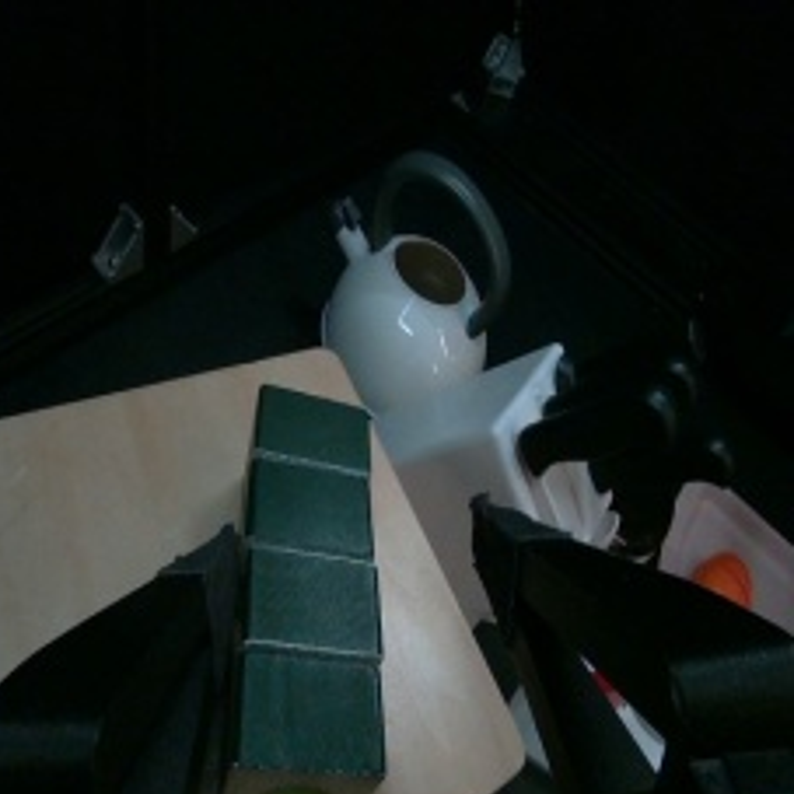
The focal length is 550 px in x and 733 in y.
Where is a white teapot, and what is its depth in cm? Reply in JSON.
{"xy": [403, 320], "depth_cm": 31.7}
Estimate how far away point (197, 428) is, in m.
0.193
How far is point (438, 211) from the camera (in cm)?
48.6
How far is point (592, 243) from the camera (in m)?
0.513
